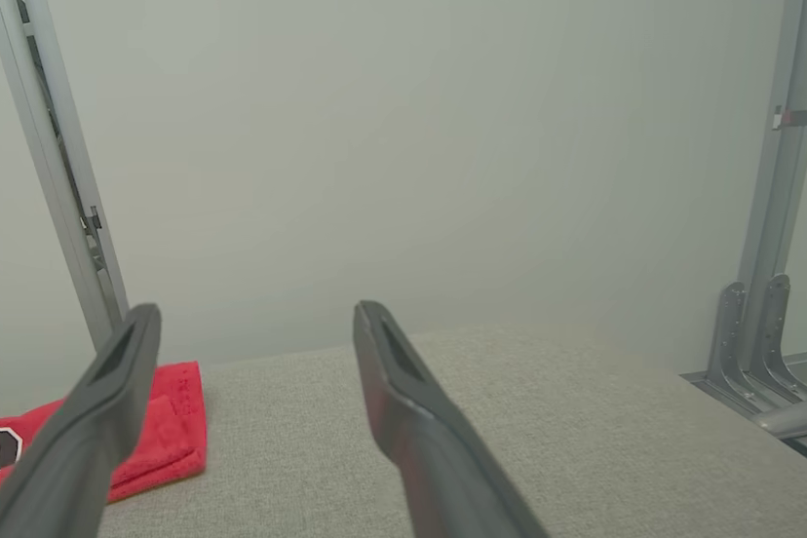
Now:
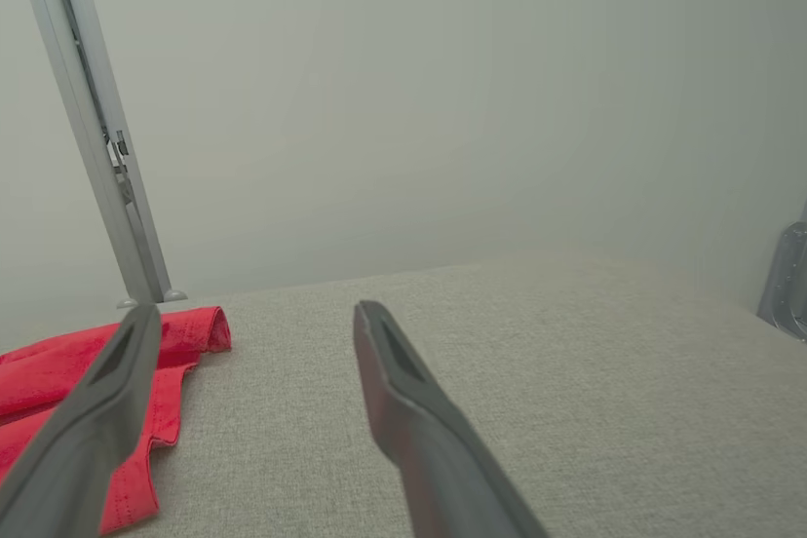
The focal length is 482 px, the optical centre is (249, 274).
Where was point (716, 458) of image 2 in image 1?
[645, 532]
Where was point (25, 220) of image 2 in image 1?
out of view
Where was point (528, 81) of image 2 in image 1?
[474, 160]
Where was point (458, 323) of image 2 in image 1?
hidden
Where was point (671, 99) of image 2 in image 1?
[605, 175]
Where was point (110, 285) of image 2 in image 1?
[81, 354]
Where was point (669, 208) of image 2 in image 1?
[613, 273]
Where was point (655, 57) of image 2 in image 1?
[587, 137]
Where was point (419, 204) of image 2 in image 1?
[381, 272]
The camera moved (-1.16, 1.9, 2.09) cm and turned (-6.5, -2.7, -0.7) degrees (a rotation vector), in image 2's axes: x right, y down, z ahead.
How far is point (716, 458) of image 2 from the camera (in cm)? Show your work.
Match in image 1: (645, 532)
Lens distortion: too large to triangulate
Depth by eye ≈ 22.0 cm
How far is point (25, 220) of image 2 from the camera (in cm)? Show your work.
Match in image 1: out of view, so can't triangulate
Depth by eye ≈ 73.3 cm
